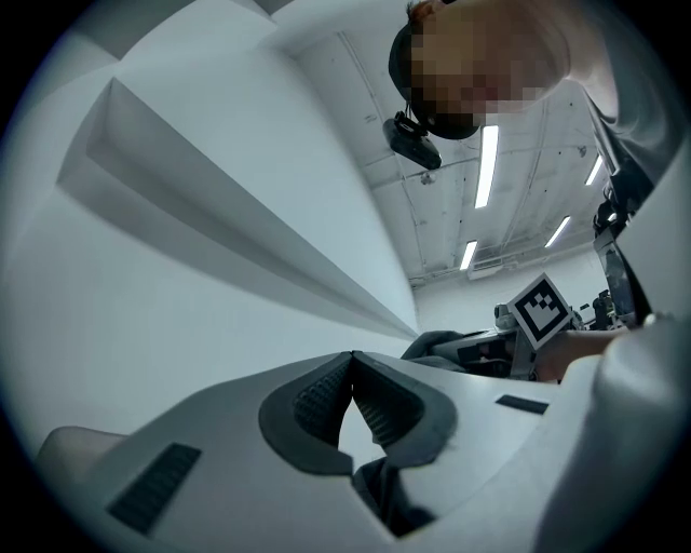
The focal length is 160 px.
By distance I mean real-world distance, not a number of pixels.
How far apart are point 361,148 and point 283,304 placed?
177.0 cm

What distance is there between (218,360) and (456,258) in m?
4.433

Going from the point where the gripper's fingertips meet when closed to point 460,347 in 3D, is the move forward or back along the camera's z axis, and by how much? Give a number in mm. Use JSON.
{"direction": "forward", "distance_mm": 65}

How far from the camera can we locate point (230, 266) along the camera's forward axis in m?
0.380

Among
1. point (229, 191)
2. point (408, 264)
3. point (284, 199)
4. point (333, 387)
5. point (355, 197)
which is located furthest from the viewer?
point (408, 264)

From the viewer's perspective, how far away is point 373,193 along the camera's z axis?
2003mm

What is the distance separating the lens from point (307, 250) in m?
0.497

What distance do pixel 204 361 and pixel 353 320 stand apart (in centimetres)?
81.2

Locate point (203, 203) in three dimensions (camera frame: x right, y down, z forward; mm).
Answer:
(-343, -170, 295)

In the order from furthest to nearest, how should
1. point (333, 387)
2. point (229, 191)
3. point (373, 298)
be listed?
point (373, 298) → point (229, 191) → point (333, 387)

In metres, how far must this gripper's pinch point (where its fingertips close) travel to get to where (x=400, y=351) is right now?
2.303

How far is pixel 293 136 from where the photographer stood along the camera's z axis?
500 millimetres

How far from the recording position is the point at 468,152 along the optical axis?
1.447 m

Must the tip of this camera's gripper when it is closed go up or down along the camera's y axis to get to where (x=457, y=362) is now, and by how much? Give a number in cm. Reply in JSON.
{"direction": "down", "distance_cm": 6.1}

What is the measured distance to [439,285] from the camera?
4.349 metres

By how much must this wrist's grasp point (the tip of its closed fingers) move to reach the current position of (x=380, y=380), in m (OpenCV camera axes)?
(0.009, 0.001, -0.035)

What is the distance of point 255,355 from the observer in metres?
0.384

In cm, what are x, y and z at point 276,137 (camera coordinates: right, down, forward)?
(-22.7, -44.0, 40.7)

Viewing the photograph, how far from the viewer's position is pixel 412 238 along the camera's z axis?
2829mm

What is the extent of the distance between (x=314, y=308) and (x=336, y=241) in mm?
294

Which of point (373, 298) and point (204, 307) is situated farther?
point (373, 298)

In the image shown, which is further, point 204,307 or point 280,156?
point 280,156

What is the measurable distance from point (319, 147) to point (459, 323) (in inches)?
187.36

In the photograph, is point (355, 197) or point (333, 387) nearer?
point (333, 387)

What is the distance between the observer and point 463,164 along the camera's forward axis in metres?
1.597

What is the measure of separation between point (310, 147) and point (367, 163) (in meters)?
1.291

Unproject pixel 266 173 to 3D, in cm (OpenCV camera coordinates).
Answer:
(-20.7, -25.8, 35.0)
